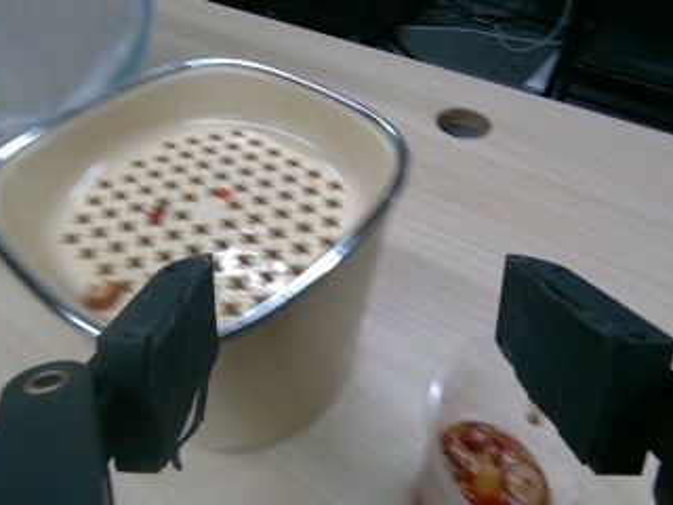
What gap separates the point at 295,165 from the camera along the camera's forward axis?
0.22 meters

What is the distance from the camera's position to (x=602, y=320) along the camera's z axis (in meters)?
0.07

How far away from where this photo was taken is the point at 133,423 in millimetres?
66

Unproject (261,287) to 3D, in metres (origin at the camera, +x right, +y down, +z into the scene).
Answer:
(-0.027, 0.013, 0.166)

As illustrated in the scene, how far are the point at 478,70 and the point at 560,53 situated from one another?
2.507 ft

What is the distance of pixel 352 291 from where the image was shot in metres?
0.18

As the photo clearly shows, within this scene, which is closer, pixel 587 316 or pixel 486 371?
pixel 587 316

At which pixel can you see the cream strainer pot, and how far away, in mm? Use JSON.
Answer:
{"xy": [188, 221], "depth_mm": 187}

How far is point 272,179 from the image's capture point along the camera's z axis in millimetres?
205

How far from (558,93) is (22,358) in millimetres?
1101

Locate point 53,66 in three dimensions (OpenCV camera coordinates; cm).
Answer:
(-16.6, -11.0, 25.9)

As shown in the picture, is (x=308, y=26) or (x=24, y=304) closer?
(x=24, y=304)

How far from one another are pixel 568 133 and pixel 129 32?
36.3 cm

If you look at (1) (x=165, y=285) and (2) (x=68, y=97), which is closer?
(1) (x=165, y=285)

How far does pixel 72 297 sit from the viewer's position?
6.13 inches

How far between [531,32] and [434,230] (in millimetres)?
1986

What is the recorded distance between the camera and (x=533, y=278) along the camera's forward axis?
8.8 centimetres

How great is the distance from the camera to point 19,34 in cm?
23.6
